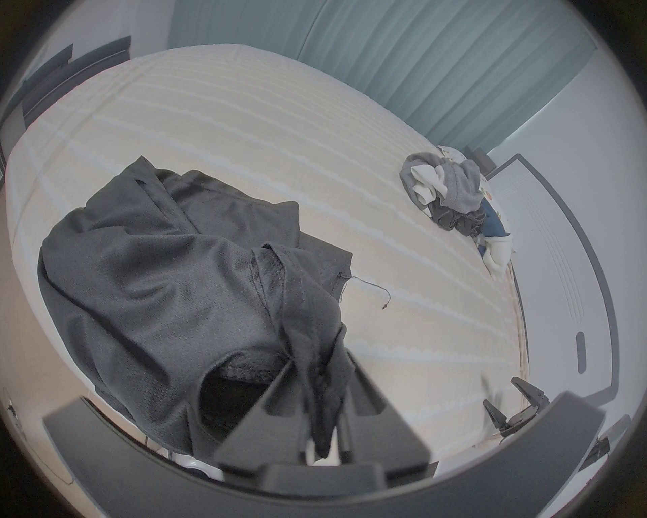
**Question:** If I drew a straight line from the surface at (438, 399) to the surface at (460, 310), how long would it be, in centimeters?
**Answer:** 17.2cm.

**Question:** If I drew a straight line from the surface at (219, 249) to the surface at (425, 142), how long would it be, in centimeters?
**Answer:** 118.6cm.

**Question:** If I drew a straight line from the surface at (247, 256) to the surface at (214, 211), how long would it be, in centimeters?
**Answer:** 6.4cm.

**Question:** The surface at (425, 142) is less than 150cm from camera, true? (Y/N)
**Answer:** Y.

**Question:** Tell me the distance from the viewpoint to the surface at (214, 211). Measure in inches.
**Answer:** 5.9in.

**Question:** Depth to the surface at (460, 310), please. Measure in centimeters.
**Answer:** 27.4cm.

